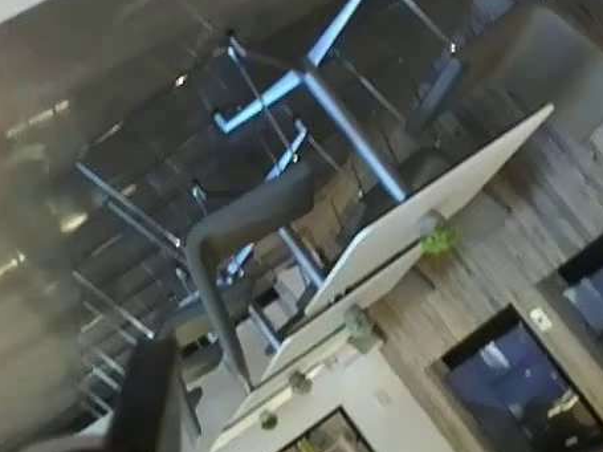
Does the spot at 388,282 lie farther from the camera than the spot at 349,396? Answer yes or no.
No

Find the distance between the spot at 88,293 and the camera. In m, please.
Somewhere near 3.99 meters.

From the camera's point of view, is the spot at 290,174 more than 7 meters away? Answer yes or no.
No

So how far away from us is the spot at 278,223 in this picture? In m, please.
The depth is 3.01 meters.

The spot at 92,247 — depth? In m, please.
3.61 meters.

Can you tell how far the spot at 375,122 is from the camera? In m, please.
Around 3.65 meters.

